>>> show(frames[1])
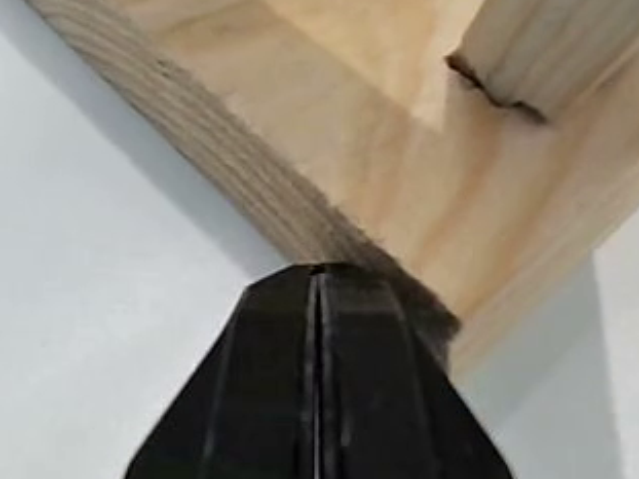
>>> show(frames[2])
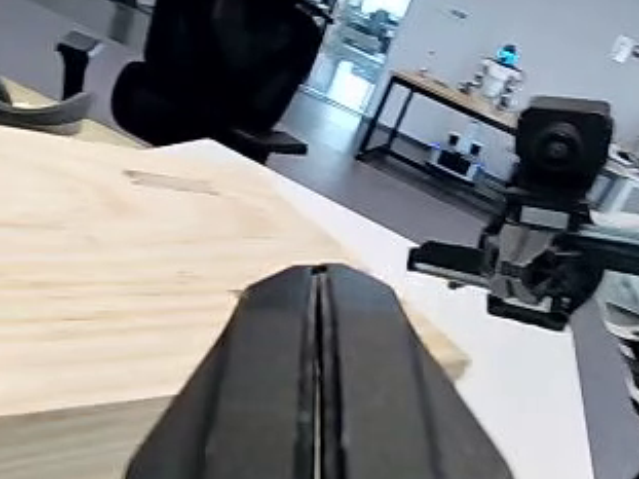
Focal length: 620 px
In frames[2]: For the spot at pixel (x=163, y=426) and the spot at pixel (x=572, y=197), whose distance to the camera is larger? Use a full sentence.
Of the spot at pixel (x=163, y=426) and the spot at pixel (x=572, y=197), the camera is farther from the spot at pixel (x=572, y=197).
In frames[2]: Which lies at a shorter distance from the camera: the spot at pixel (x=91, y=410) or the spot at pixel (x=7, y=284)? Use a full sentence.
Weighing the spot at pixel (x=91, y=410) against the spot at pixel (x=7, y=284) for camera distance, the nearer is the spot at pixel (x=91, y=410).
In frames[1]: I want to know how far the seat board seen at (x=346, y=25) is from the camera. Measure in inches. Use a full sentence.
Seen from the camera, the seat board seen at (x=346, y=25) lies at a depth of 4.6 in.
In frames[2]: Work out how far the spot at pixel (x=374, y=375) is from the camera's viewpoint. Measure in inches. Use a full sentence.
Measured from the camera, the spot at pixel (x=374, y=375) is 2.7 in away.
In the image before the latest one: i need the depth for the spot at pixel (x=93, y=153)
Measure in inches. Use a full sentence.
The estimated depth of the spot at pixel (x=93, y=153) from the camera is 5.7 in.
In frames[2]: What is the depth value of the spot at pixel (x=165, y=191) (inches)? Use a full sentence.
The spot at pixel (x=165, y=191) sits 10.3 in from the camera.
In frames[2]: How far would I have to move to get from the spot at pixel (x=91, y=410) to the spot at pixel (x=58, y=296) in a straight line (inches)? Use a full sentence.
The vector from the spot at pixel (x=91, y=410) to the spot at pixel (x=58, y=296) has a length of 1.6 in.
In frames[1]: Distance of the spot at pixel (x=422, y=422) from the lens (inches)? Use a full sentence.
The photo places the spot at pixel (x=422, y=422) at a depth of 2.4 in.
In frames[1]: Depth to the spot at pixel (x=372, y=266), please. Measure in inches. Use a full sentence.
The spot at pixel (x=372, y=266) lies at roughly 3.6 in from the camera.
